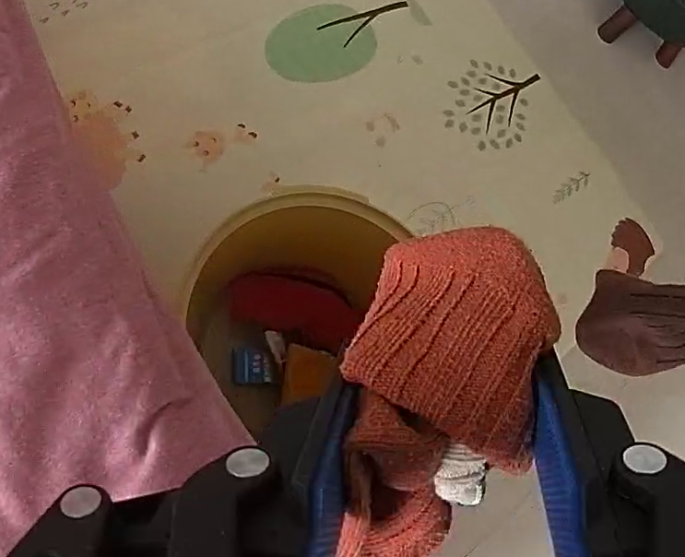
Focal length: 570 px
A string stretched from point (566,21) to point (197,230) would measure 0.932 m.
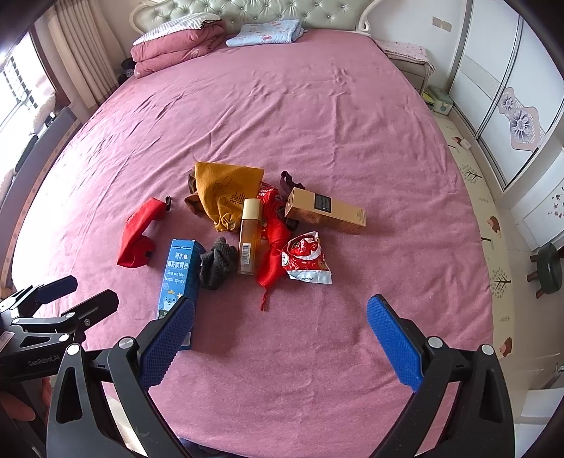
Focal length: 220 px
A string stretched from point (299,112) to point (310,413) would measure 0.656 m.
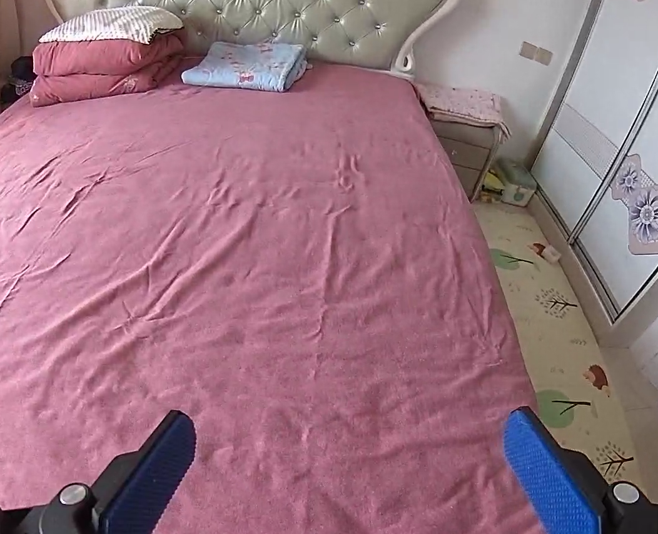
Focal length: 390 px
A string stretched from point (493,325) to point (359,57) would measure 1.538 m.
